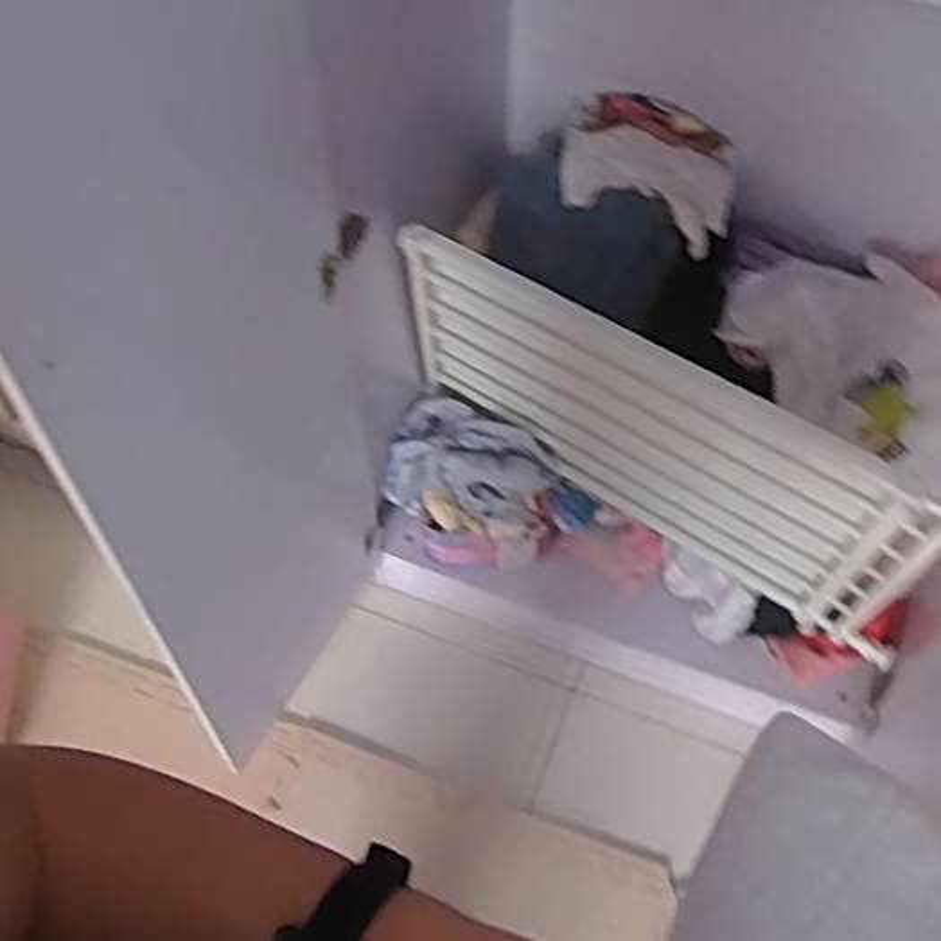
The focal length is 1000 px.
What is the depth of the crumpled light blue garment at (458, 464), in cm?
152.5
